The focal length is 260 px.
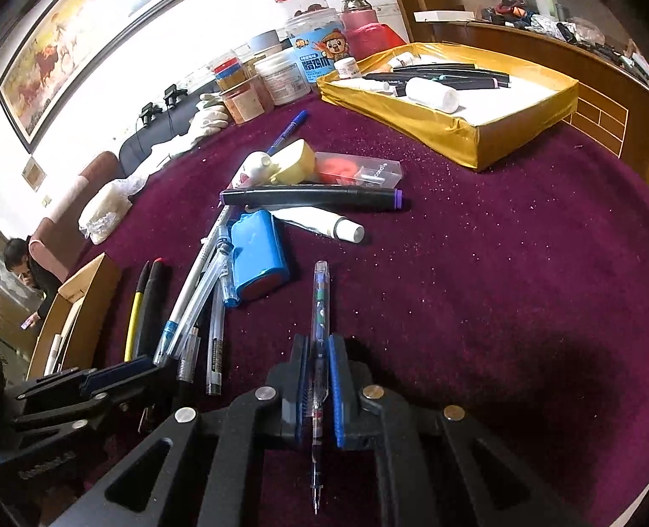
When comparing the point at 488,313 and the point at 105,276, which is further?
the point at 105,276

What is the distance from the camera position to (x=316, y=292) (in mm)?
143

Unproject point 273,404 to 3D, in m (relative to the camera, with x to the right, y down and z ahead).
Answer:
(-0.016, 0.044, 0.072)

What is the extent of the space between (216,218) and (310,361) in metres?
0.188

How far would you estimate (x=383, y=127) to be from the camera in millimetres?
255

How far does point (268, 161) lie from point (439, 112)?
141mm

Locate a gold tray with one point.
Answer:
(468, 131)

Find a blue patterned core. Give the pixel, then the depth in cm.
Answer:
[320,309], 13.6 cm

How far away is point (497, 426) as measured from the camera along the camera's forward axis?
77 millimetres

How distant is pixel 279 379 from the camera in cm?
8.7

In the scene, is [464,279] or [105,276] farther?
[105,276]

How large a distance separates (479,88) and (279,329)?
0.361 meters

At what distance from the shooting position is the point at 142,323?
169 millimetres

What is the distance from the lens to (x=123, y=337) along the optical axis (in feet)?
0.611

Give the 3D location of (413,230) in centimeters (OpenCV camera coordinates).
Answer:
(5.6, -2.1, 15.7)

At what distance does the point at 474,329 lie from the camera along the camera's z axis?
0.108 metres

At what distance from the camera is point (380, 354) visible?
0.117m

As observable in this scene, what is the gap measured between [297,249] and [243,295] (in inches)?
1.91

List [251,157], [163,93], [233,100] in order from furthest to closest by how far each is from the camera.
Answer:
[163,93], [233,100], [251,157]
